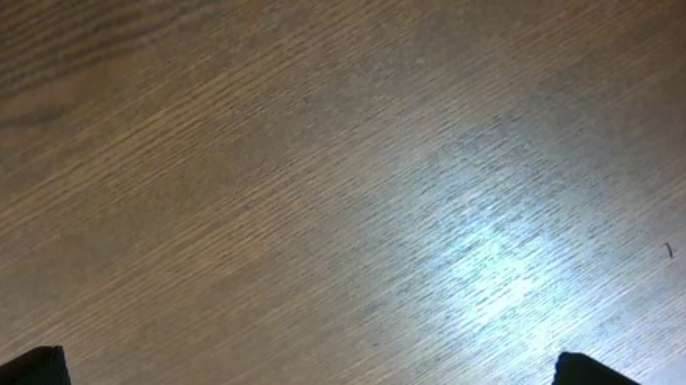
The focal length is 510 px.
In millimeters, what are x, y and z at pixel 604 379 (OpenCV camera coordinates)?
(41, 30, 83)

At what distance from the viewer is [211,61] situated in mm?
206

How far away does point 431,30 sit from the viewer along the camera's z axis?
22.2 cm

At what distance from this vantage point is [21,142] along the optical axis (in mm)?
198

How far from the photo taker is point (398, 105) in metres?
0.228

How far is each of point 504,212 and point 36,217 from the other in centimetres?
21.4

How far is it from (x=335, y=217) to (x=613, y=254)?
150 millimetres

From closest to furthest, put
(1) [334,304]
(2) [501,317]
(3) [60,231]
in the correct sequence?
(3) [60,231] < (1) [334,304] < (2) [501,317]

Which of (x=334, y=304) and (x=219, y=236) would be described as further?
(x=334, y=304)

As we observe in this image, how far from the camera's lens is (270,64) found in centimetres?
21.1

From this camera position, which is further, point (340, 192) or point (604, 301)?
point (604, 301)

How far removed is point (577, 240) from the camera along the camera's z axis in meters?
0.266

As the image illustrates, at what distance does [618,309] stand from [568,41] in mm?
147

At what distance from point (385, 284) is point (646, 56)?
163 mm

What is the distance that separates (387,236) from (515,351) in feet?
0.330

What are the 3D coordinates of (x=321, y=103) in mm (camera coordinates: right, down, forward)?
(-10, -39, 220)

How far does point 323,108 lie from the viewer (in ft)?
0.724

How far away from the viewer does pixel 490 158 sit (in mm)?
244

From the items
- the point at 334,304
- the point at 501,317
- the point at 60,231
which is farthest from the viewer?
the point at 501,317

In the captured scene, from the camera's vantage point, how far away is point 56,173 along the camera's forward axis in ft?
0.668

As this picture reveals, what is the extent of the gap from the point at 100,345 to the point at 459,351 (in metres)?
0.178

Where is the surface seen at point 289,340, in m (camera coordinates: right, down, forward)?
(-0.027, 0.072, 0.247)
